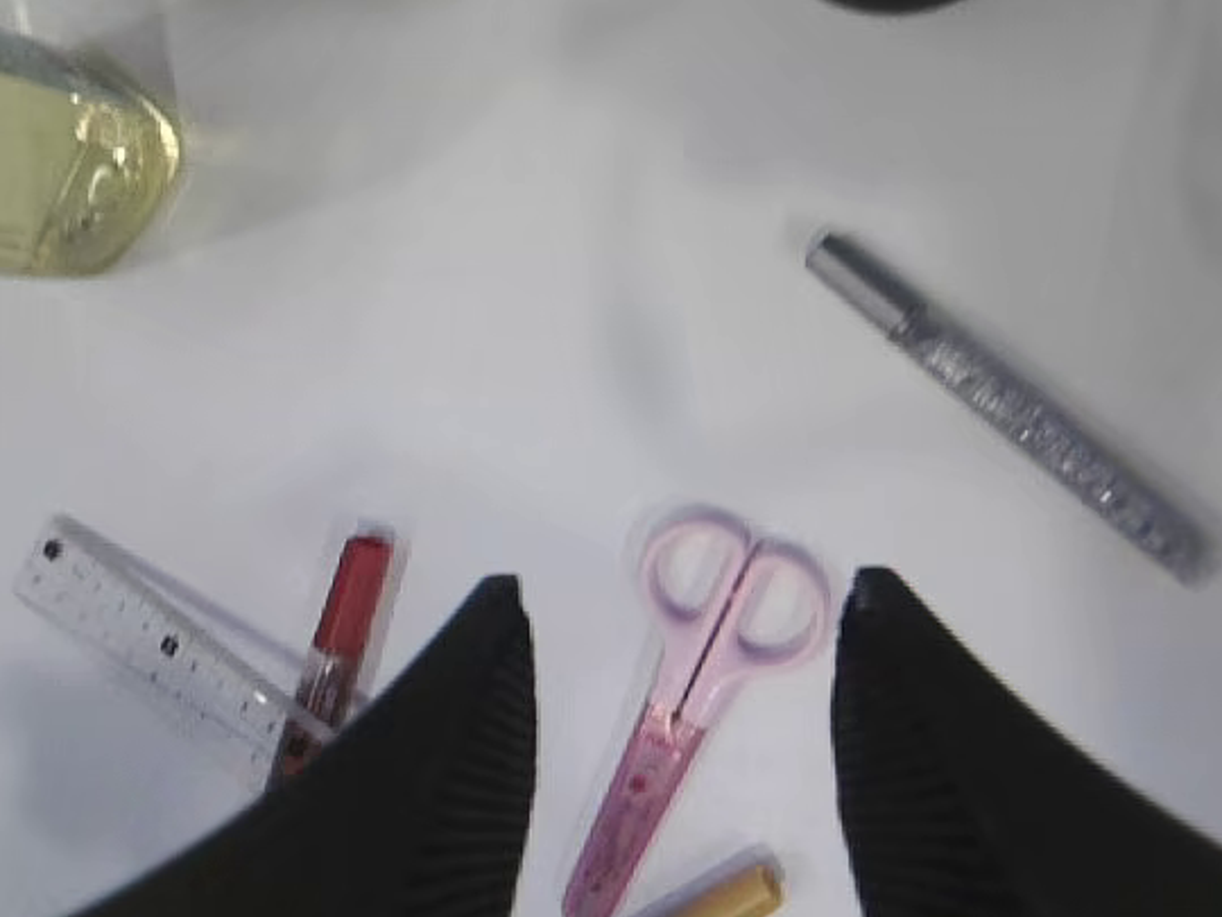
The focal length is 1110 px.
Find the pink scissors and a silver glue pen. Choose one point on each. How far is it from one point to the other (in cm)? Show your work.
Pink scissors: at (695, 718), depth: about 30.9 cm
Silver glue pen: at (1005, 410), depth: about 29.0 cm
Gap in the image plane: about 11.8 cm
Depth gap = 30.9 - 29.0 = 1.9 cm
Straight-line distance = sqrt(gap in the image plane^2 + depth gap^2) = sqrt(11.8^2 + 1.9^2) = 12.0 cm
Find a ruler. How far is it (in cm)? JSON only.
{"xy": [159, 646], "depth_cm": 33.1}
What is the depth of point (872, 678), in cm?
10.0
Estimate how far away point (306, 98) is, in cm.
32.6
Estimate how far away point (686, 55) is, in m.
0.31
